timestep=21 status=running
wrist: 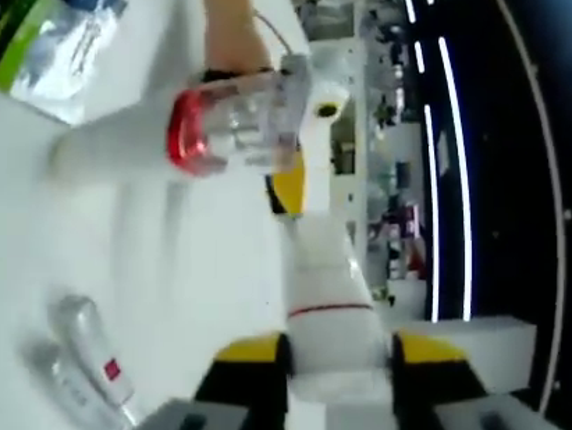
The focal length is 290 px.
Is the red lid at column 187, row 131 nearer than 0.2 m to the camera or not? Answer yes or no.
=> Yes
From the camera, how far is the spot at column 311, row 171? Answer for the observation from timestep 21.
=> Depth: 0.83 m.
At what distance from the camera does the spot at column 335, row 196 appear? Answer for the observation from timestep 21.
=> Approximately 2.36 m.
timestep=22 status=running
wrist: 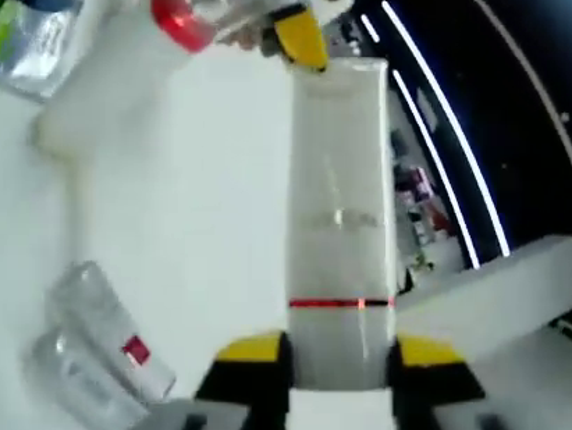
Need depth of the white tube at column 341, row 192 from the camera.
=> The depth is 0.11 m.
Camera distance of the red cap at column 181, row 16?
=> The camera is 0.10 m from the red cap at column 181, row 16.
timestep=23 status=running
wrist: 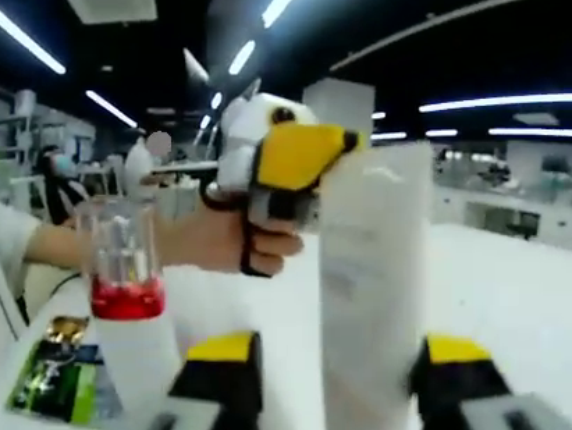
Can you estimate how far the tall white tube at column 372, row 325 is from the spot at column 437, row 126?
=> It's about 5.93 m.
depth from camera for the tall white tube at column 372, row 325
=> Around 0.09 m.
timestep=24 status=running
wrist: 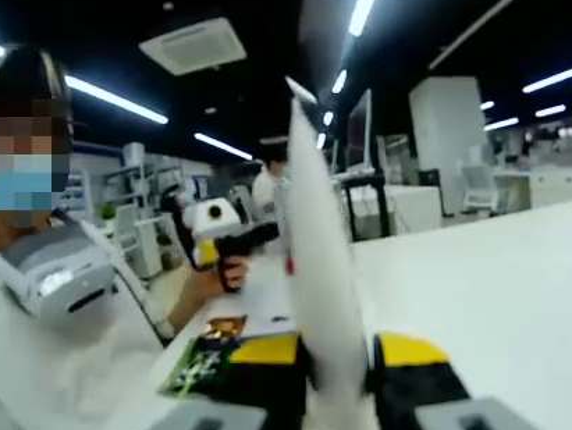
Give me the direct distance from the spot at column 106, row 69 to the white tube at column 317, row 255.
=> It comes to 3.87 m.
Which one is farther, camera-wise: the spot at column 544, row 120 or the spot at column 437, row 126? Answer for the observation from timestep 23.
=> The farther one is the spot at column 437, row 126.
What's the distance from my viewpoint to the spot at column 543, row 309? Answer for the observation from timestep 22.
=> Looks like 1.83 m.
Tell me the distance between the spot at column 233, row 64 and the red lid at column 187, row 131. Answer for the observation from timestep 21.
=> My estimate is 0.19 m.
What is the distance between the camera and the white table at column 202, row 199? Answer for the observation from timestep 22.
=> Approximately 0.30 m.
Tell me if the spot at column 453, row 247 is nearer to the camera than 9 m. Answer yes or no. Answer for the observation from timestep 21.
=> Yes
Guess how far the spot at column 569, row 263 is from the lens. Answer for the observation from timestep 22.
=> Close to 1.74 m.
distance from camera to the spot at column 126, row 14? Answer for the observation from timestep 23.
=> Around 2.15 m.
